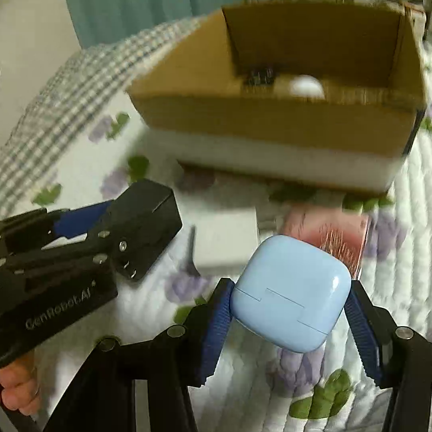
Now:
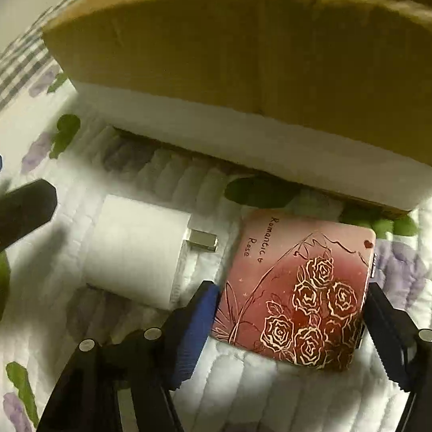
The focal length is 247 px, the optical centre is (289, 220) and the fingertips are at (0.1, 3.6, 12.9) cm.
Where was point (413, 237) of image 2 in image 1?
[392, 206]
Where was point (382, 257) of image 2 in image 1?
[373, 221]
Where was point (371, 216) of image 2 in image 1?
[364, 197]
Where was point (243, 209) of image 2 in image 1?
[282, 206]
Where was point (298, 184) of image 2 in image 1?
[312, 185]
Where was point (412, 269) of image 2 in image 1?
[394, 226]
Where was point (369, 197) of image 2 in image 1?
[355, 184]
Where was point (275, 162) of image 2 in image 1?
[292, 171]
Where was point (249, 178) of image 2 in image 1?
[281, 187]
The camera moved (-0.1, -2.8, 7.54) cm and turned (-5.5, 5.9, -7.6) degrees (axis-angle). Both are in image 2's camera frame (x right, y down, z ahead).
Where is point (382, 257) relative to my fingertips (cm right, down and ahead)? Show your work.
Same point in image 1: (373, 221)
Lens distortion: small
Corrected for the turn = (373, 221) rotated by (5.5, -5.9, 7.6) degrees = (346, 207)
Shift in y = 207 − 257 = -50 px
Pixels from centre = 207 − 220 = -13 px
Depth = (focal length × move down − pixels from centre × move ahead) ÷ shift = (247 × (-2.8) − (-13) × 7.54) ÷ (-50) = (-691.6 − (-98.02)) ÷ (-50) = -593.58 ÷ (-50) = 11.9 cm
Right of the camera ≈ 4.8 cm
Down from the camera ≈ 1.9 cm
From the fingertips = (right, down, depth) − fingertips = (4.8, 1.9, 11.9) − (0.1, 3.6, 12.9) = (4.7, -1.7, -1.0) cm
Between the fingers? no
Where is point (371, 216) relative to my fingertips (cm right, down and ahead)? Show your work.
Same point in image 1: (364, 197)
Lens distortion: small
Corrected for the turn = (364, 197) rotated by (5.5, -5.9, 7.6) degrees = (342, 182)
Shift in y = 182 − 216 = -34 px
Pixels from centre = 182 − 220 = -38 px
Depth = (focal length × move down − pixels from centre × move ahead) ÷ shift = (247 × (-2.8) − (-38) × 7.54) ÷ (-34) = (-691.6 − (-286.52)) ÷ (-34) = -405.08 ÷ (-34) = 11.9 cm
Right of the camera = (x − centre x) × depth ÷ focal length = (371 − 289) × 11.9 ÷ 247 = 4.0 cm
Down from the camera = (y − centre y) × depth ÷ focal length = (216 − 220) × 11.9 ÷ 247 = -0.2 cm
From the fingertips = (right, down, depth) − fingertips = (4.0, -0.2, 11.9) − (0.1, 3.6, 12.9) = (3.9, -3.8, -1.0) cm
Between the fingers? no
